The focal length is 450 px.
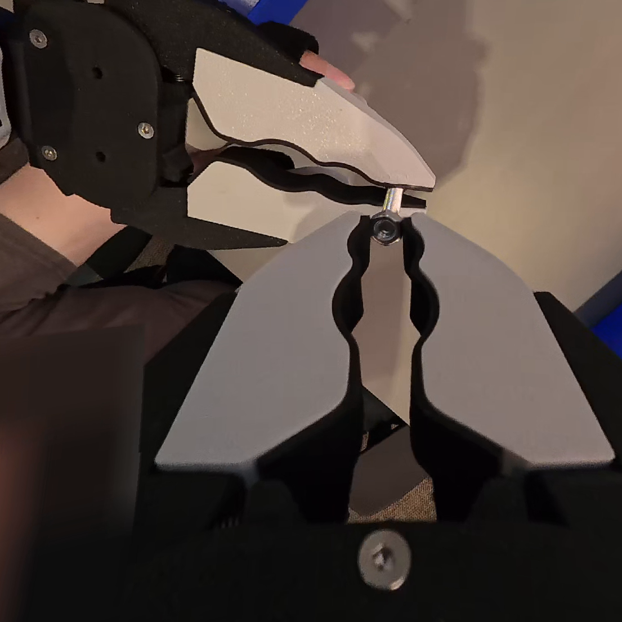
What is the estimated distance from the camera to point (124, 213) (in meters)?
0.193

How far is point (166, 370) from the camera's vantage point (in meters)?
0.087

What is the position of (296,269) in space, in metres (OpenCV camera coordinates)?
(-0.002, -0.011, 0.105)

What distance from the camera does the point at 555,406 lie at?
0.069 meters

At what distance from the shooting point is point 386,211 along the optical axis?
0.136 meters

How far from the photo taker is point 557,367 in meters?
0.074

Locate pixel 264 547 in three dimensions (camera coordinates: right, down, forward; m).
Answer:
(-0.004, 0.025, 0.058)

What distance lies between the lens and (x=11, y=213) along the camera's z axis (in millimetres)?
439

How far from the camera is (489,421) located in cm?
6.9

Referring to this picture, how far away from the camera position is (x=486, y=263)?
0.323 ft
